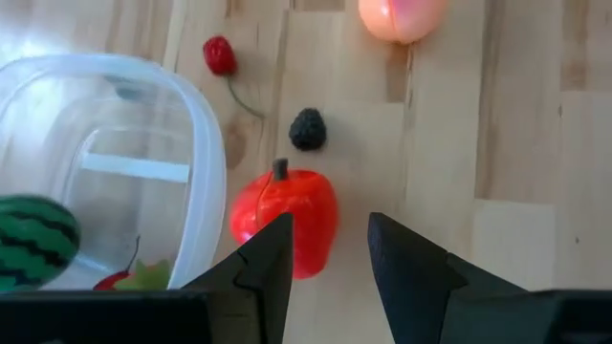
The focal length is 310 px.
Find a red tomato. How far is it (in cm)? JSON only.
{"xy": [294, 191], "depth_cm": 13.9}
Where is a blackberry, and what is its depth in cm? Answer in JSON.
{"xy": [307, 130], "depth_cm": 18.7}
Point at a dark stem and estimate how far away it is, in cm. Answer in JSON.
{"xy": [283, 163], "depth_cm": 14.8}
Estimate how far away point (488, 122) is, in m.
0.184
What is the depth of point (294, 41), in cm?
21.1
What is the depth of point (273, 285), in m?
0.069
